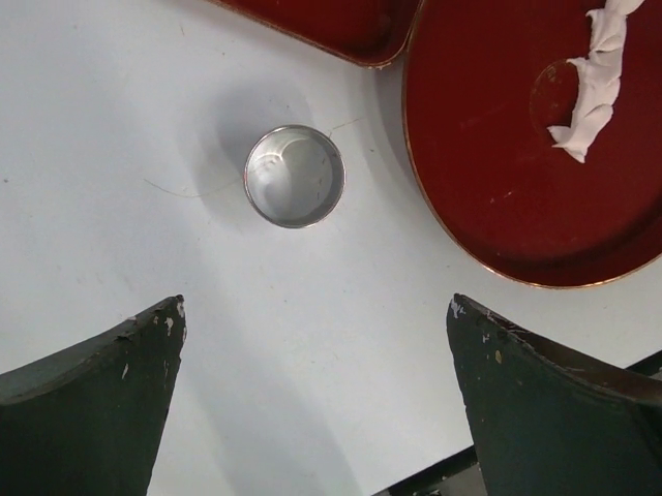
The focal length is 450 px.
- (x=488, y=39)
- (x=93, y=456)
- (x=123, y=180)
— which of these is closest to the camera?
(x=93, y=456)

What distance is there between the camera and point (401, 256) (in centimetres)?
36.7

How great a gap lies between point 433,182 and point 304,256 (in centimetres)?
11.7

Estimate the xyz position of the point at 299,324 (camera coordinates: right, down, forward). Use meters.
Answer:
(-0.026, 0.062, 0.360)

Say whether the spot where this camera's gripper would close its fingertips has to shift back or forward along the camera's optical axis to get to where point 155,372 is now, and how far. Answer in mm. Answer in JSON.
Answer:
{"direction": "back", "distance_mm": 30}

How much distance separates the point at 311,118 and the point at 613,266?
287 millimetres

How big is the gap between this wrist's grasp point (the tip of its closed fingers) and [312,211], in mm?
200

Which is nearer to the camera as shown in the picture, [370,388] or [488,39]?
[488,39]

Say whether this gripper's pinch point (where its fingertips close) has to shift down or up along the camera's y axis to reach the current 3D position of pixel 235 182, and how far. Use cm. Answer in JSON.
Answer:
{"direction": "up", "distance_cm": 6.8}

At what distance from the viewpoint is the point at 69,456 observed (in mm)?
79

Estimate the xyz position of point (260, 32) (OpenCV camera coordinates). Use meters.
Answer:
(-0.051, -0.155, 0.317)

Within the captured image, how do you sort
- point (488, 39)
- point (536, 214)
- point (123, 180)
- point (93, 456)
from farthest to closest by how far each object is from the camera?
point (536, 214) > point (488, 39) > point (123, 180) > point (93, 456)

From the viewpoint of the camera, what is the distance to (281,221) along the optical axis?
32.1 centimetres

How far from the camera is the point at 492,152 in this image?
0.36 m

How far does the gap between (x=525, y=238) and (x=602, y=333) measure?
0.13 metres

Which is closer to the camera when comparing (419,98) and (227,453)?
(419,98)

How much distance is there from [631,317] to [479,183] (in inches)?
8.17

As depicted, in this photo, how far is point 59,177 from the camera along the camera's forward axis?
307mm

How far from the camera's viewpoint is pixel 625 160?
387 mm

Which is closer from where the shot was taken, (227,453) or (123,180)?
(123,180)

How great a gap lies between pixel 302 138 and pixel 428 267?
0.483 feet

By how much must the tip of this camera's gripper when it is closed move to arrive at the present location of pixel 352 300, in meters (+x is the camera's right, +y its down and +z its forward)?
(0.022, 0.023, 0.216)

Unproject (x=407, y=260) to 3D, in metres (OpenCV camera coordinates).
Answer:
(0.062, 0.011, 0.368)

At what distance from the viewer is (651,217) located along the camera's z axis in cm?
40.0

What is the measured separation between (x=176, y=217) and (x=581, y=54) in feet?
1.14

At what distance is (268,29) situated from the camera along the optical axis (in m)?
0.32

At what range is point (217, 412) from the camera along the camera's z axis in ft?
1.18
